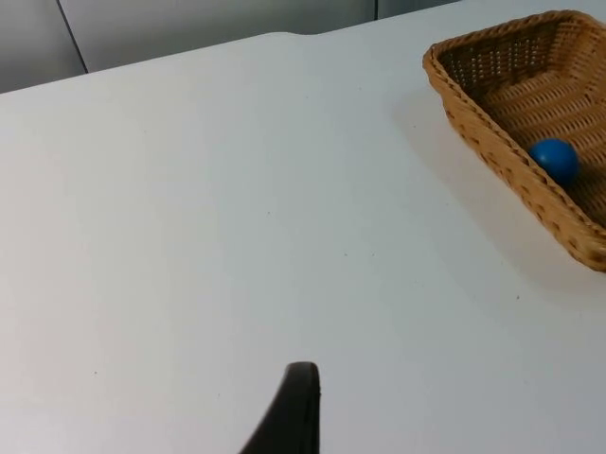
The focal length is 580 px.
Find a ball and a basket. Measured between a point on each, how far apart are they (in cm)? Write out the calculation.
Ball: at (555, 160), depth: about 51.3 cm
Basket: at (491, 136), depth: about 50.5 cm
Gap across the image: about 6.1 cm
Depth gap = 51.3 - 50.5 = 0.8 cm
Straight-line distance = sqrt(gap across the image^2 + depth gap^2) = sqrt(6.1^2 + 0.8^2) = 6.2 cm
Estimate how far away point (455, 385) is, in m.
0.405
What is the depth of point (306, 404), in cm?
9.5
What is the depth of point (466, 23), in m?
0.714
